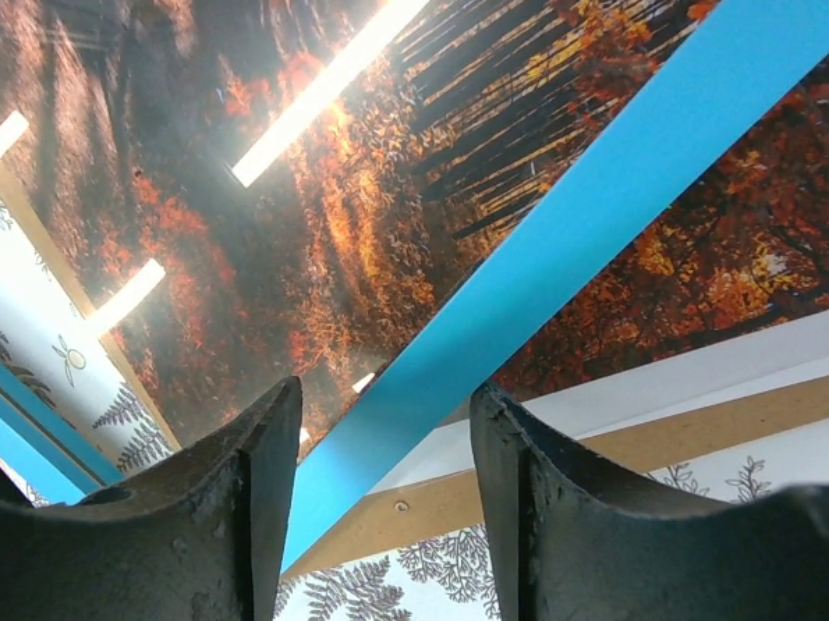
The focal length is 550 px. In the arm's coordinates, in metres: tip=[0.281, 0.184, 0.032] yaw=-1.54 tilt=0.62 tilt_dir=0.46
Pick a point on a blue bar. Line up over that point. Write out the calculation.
Blue bar: at (761, 41)
Where the gripper would land: (385, 390)
Error right in the image ≈ 0.078 m
Error up in the image ≈ 0.084 m
Image right, in the arm's axes = (cos(yaw), sin(yaw)) = (cos(-1.54), sin(-1.54)) = (0.031, -1.000)
Image up, in the arm's axes = (-sin(yaw), cos(yaw)) = (1.000, 0.031)
Move = error right × image right + error up × image up = 0.078 × (0.031, -1.000) + 0.084 × (1.000, 0.031) = (0.086, -0.075) m
Target = tip + move = (0.281, 0.184) + (0.086, -0.075) = (0.367, 0.109) m
Length of the move = √(0.086² + (-0.075)²) = 0.114 m
Already lined up (within 0.02 m)? 0.114 ≥ 0.02, so no
